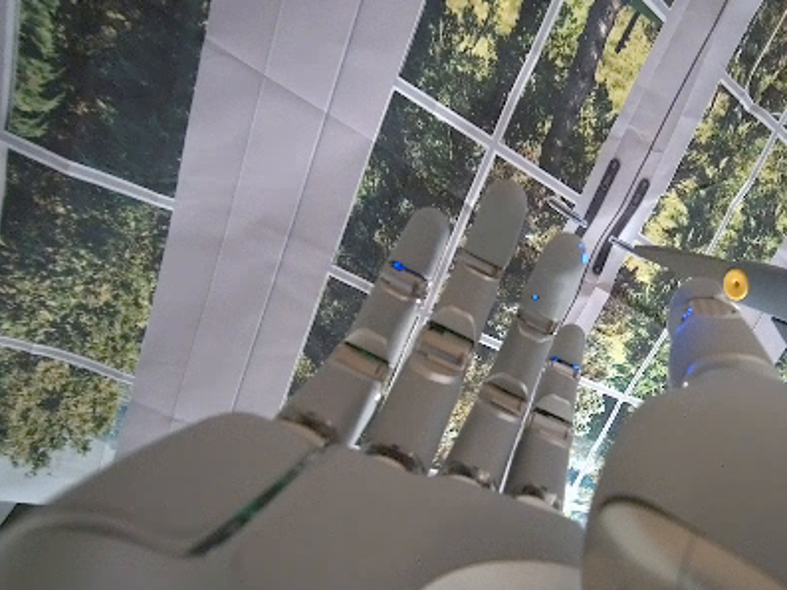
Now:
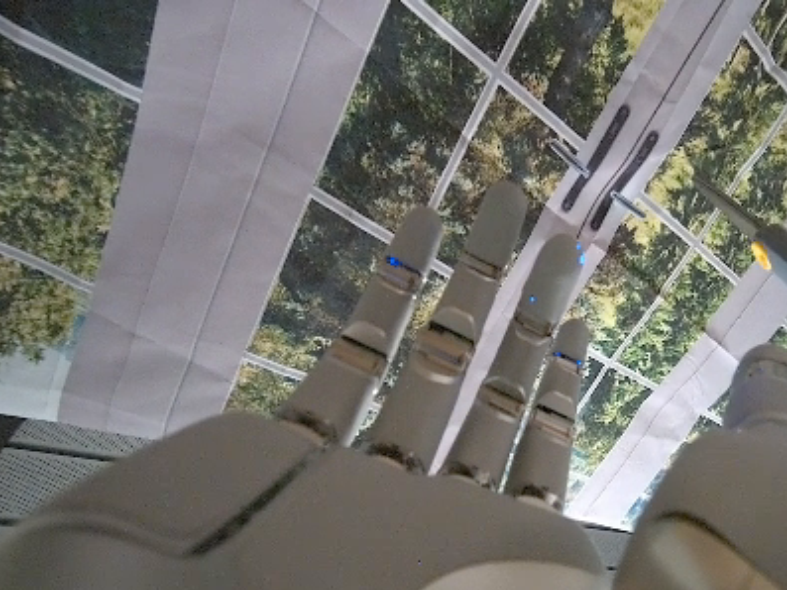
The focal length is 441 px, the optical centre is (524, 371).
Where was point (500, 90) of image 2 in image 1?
[497, 159]
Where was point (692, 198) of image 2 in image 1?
[688, 234]
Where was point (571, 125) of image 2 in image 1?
[567, 182]
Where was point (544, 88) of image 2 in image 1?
[537, 152]
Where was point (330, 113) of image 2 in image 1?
[343, 198]
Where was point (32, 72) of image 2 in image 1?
[80, 196]
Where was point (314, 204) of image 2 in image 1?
[333, 281]
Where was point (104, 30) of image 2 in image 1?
[141, 153]
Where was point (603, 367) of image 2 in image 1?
[617, 402]
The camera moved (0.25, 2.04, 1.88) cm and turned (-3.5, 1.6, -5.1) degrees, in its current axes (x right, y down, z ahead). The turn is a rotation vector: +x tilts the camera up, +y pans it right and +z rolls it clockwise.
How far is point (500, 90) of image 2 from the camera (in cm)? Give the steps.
Same point in image 1: (497, 159)
Lens distortion: small, but non-square pixels can throw off triangulation
Estimated depth ~ 47.1 cm
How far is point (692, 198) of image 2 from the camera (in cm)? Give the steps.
Same point in image 1: (688, 234)
Lens distortion: small, but non-square pixels can throw off triangulation
Estimated depth ~ 58.3 cm
